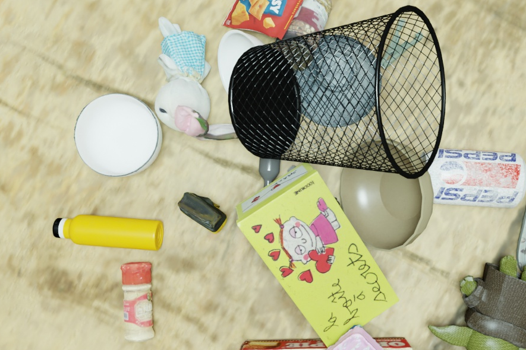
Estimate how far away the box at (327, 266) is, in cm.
71.9
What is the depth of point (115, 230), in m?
0.744
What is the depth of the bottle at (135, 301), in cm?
76.5
